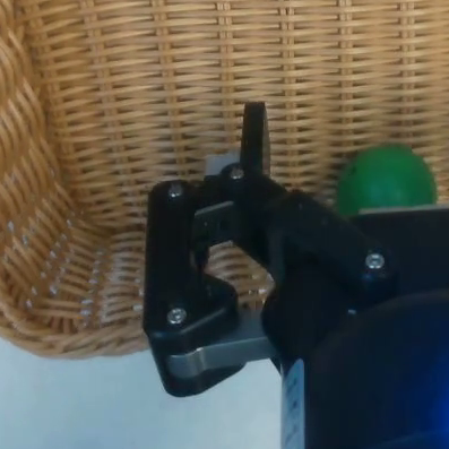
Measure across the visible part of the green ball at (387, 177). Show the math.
True size ≈ 4.0 cm
Edge pixels: (338, 185), (430, 171)
Size in pixels = √((430 − 338)² + (185 − 171)²) = 93 px
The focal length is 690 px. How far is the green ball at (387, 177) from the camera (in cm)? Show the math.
Depth = focal length × true size ÷ size in pixels = 690 × 4.0 ÷ 93 = 29.7 cm
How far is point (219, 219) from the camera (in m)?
0.175
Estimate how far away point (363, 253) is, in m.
0.137
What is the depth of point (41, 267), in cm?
28.6
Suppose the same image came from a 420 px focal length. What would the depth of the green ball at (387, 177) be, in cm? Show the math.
Depth = focal length × true size ÷ size in pixels = 420 × 4.0 ÷ 93 = 18.1 cm
